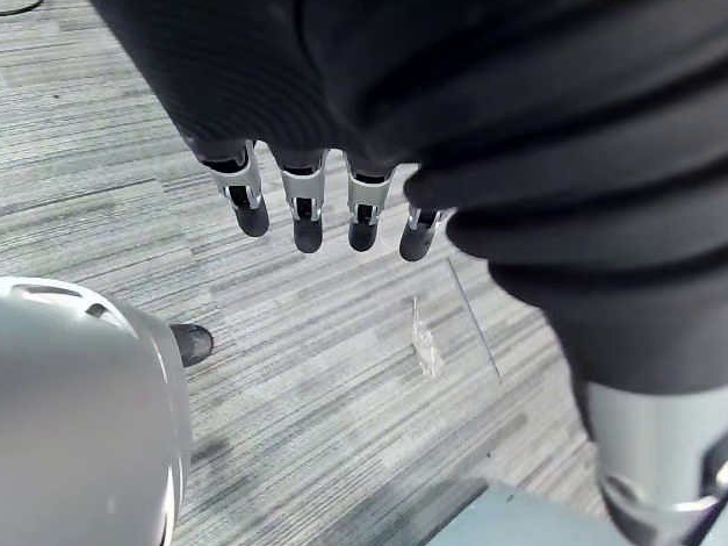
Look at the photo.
Could you check which is nearer to the camera, the point at (43, 36) or the point at (489, 179)? the point at (489, 179)
Depth to the point at (397, 293), please. A rough figure will do. 75cm
What's the distance to the point at (158, 293) from the camera position? A rough figure will do. 57cm
which is nearer, the point at (648, 224) or the point at (354, 166) the point at (648, 224)
In this photo, does the point at (497, 103) lie less than 10cm from the point the shot was taken from? yes
How far off is the point at (497, 103) from the point at (648, 224)? A rough figure will do. 3cm
